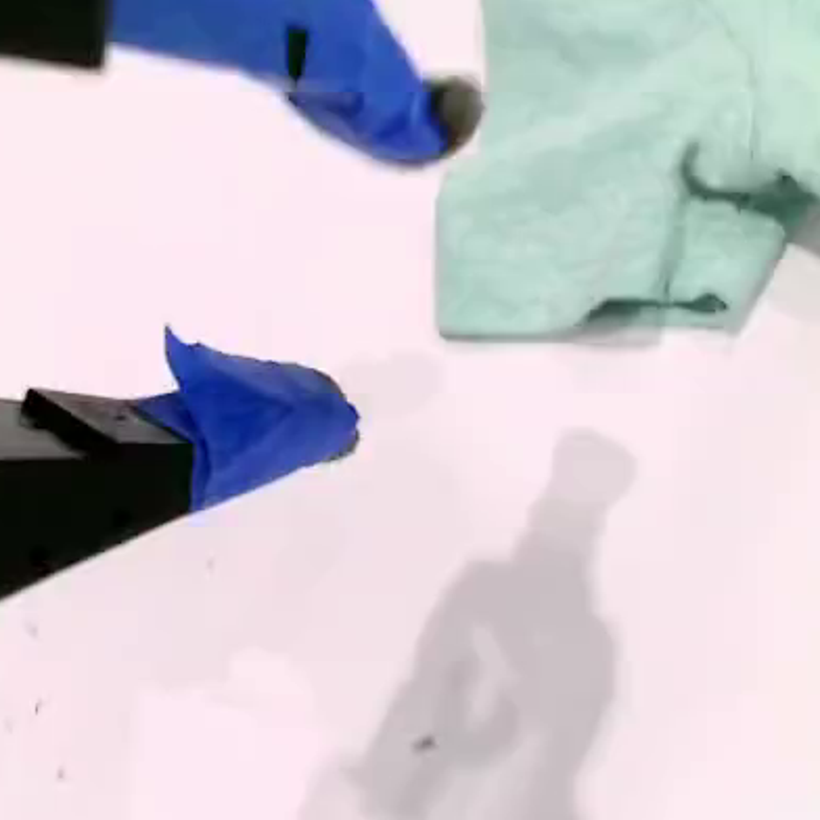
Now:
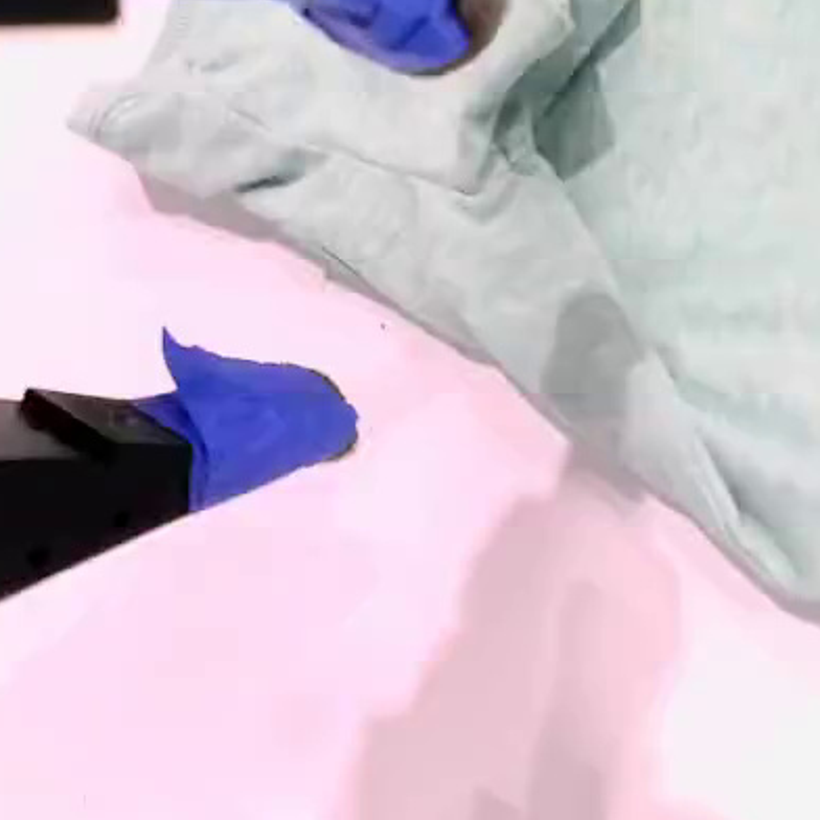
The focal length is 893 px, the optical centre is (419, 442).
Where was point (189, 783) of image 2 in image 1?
[347, 617]
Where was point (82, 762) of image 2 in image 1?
[237, 565]
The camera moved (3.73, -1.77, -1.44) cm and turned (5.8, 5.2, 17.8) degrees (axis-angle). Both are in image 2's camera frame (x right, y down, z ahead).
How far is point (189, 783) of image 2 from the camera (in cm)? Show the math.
Same point in image 1: (347, 617)
Lens distortion: too large to triangulate
Estimated depth: about 21.8 cm
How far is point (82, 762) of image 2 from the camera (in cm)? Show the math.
Same point in image 1: (237, 565)
Lens distortion: too large to triangulate
Estimated depth: about 24.5 cm
